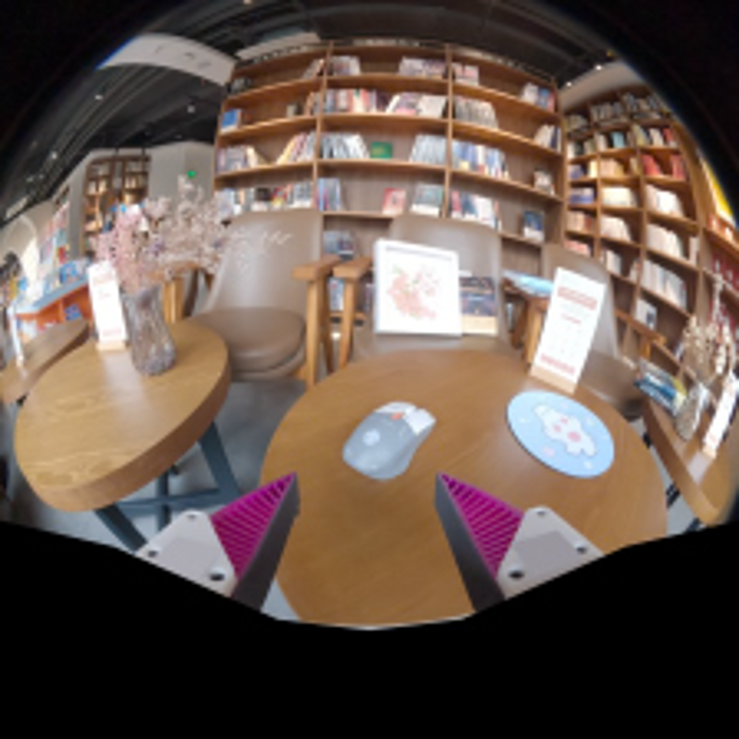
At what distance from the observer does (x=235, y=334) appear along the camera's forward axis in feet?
2.629

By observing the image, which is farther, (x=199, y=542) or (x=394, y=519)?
(x=394, y=519)

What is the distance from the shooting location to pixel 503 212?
5.768 feet

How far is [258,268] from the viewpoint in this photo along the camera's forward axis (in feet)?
3.418

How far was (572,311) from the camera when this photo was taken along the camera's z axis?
42.1 cm

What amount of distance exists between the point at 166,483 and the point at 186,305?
0.779 metres

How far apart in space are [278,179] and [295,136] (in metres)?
0.412

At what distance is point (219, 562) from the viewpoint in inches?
2.62

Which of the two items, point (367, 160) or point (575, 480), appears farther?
point (367, 160)

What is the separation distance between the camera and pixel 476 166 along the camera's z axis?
1427mm

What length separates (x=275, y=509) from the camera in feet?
0.366

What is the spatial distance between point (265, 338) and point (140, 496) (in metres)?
0.651

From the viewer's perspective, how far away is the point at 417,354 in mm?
546

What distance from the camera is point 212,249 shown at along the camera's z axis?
0.354 metres

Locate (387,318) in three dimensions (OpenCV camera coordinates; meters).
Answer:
(0.053, -0.148, 0.849)

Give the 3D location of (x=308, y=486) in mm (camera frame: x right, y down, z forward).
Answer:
(-60, 117, 265)

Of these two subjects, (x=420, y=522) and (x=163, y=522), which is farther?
(x=163, y=522)

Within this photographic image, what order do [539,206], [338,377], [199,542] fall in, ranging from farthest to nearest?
[539,206] → [338,377] → [199,542]

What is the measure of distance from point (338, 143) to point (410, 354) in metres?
1.726

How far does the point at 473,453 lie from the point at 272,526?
0.278m

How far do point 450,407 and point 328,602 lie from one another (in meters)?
0.307

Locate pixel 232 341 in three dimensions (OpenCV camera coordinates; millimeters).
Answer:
(-389, -76, 755)

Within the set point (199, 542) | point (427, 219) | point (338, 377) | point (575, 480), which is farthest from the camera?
point (427, 219)
